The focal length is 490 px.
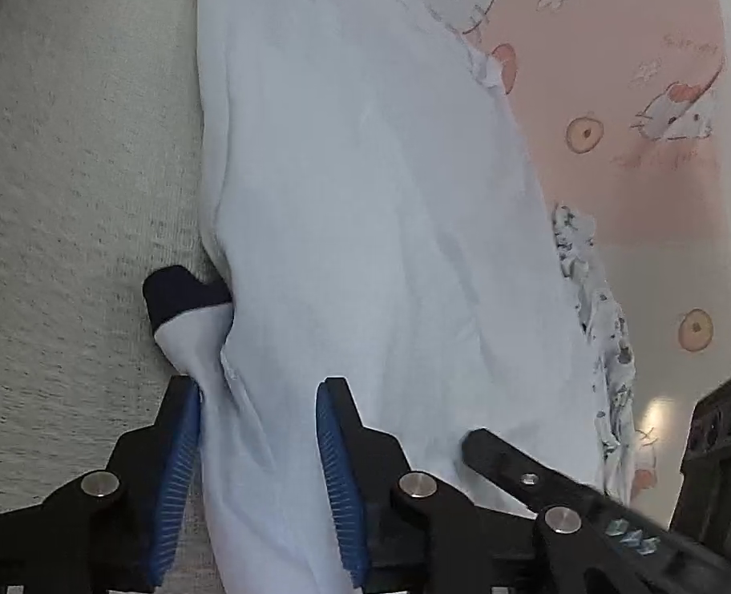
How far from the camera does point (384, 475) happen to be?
89 mm

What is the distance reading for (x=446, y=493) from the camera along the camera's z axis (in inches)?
3.23

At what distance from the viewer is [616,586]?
0.061 metres

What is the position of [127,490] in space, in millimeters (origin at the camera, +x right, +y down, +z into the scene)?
(-39, 34, 73)

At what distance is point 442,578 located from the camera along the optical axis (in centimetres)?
6.3

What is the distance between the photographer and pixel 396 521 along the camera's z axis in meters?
0.079

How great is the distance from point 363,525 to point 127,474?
0.043m

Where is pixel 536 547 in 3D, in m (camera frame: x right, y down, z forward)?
(0.031, 0.042, 0.073)

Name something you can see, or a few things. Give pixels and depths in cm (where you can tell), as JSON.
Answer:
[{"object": "blue-cuffed sleeve", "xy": [182, 311], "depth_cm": 13.8}, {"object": "patterned white garment", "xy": [595, 321]}]

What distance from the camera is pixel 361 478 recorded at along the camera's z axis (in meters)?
0.088

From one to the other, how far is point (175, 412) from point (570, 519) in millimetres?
83

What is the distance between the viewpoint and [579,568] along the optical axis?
6.4cm

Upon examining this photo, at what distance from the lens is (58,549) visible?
5.6 centimetres
